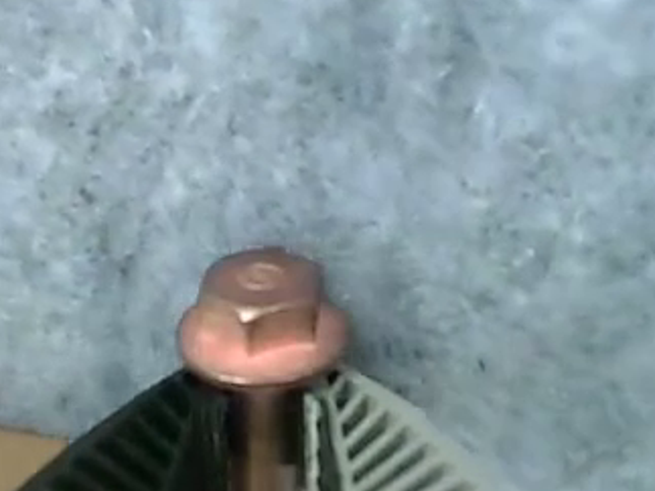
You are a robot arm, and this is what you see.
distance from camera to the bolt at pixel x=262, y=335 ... 10.3 centimeters.
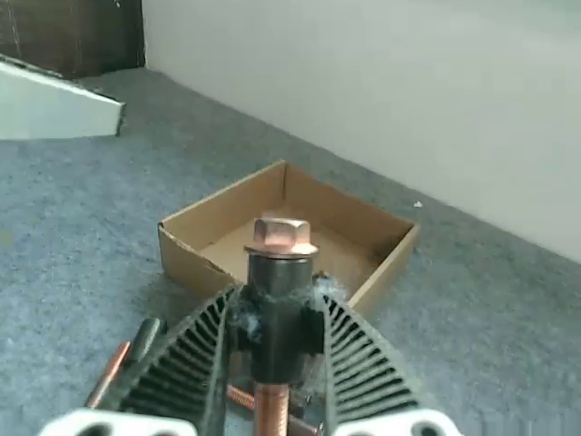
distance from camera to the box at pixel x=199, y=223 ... 33.8 centimeters.
